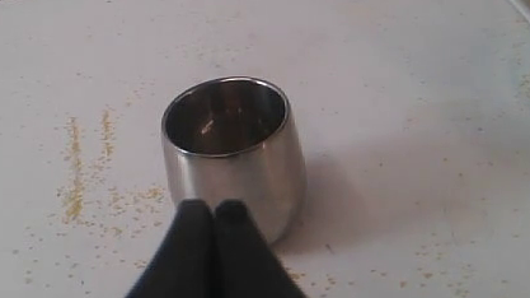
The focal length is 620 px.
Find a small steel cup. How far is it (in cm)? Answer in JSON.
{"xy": [229, 138], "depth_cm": 35.2}
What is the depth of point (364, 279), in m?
0.306
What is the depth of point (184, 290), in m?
0.084
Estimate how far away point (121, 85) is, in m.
0.498
